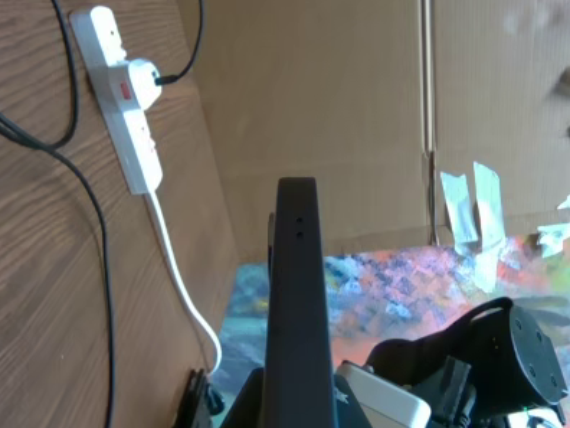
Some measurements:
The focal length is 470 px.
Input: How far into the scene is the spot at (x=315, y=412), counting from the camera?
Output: 6.7 centimetres
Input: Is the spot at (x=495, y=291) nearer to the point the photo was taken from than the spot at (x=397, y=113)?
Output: no
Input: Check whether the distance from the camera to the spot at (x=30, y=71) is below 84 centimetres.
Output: yes
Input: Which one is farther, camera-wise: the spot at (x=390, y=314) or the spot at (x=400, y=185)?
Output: the spot at (x=390, y=314)
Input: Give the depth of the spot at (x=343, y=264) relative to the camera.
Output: 108.0 centimetres
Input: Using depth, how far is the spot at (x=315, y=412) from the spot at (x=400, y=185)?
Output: 95.6 centimetres
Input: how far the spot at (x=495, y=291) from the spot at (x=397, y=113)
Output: 51.3 centimetres
